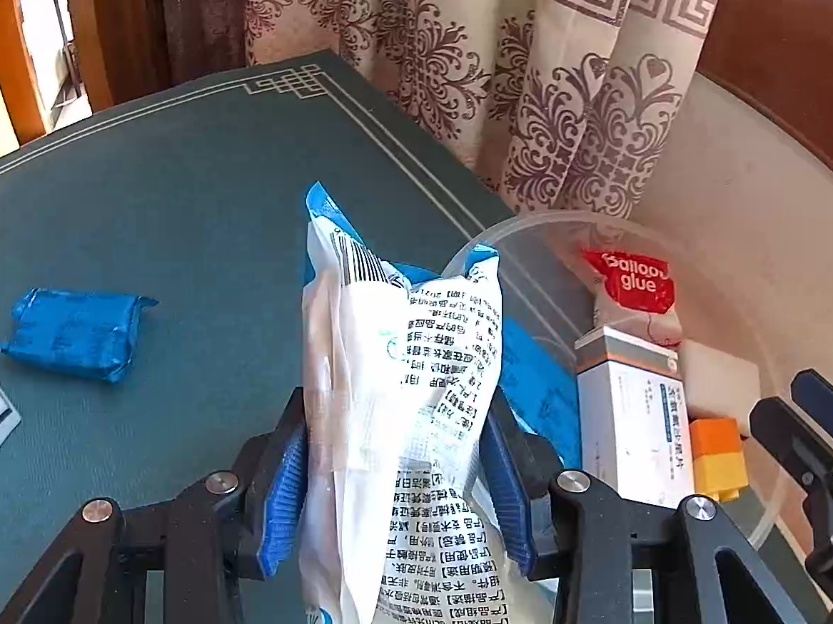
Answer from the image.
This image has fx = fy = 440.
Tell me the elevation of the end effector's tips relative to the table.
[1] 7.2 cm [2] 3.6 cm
1
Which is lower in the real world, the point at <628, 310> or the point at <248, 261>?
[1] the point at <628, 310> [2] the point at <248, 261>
2
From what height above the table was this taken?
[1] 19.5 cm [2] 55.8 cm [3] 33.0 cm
1
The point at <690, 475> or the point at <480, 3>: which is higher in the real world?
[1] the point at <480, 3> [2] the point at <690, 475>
1
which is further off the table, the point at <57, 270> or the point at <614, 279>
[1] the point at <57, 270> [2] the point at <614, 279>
2
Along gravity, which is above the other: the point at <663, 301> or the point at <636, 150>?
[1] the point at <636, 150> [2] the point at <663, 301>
1
